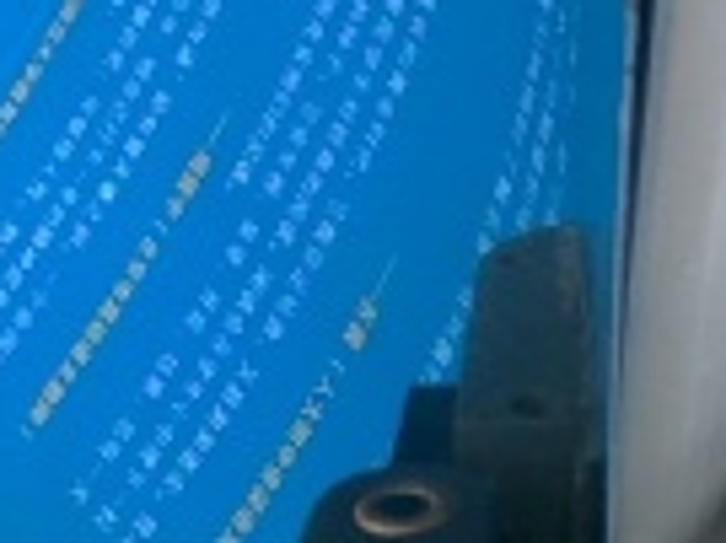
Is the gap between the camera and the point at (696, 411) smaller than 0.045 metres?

No.

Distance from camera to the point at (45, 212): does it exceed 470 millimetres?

No.

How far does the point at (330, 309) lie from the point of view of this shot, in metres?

Around 0.210 metres.

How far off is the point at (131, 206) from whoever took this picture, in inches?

Around 9.0 inches.

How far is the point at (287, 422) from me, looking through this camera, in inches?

Around 8.3 inches.

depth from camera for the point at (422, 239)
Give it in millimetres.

Around 203 millimetres.

